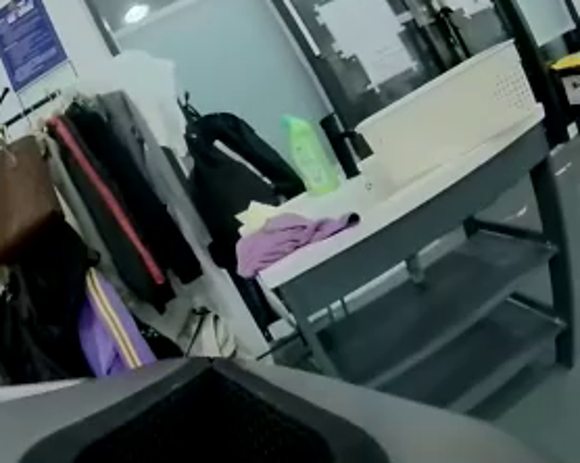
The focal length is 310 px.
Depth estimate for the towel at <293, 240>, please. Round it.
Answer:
22 inches.
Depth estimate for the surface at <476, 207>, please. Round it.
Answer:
24 inches.
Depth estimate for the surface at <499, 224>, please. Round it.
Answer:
37 inches.
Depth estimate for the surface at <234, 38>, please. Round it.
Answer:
60 inches.
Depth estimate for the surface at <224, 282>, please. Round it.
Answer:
56 inches.
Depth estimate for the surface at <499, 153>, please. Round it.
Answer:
24 inches.
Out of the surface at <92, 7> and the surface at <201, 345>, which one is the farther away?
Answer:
The surface at <92, 7>.
